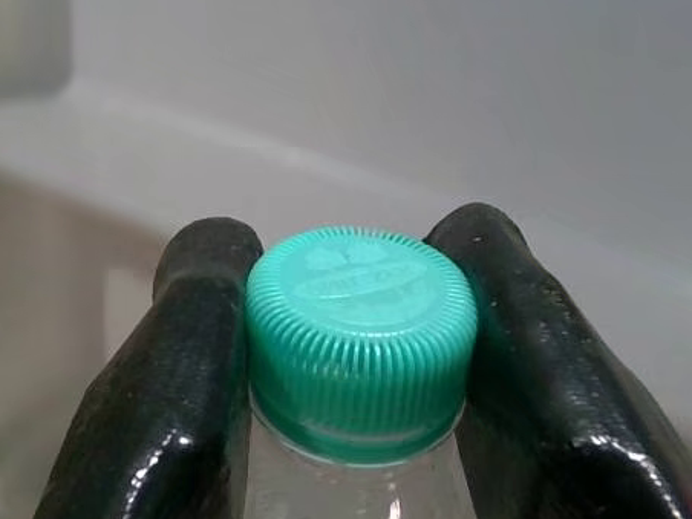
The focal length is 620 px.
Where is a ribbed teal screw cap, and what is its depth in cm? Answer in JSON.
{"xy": [360, 313], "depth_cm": 7.2}
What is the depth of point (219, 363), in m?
0.064
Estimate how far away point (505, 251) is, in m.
0.080
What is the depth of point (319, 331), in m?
0.070
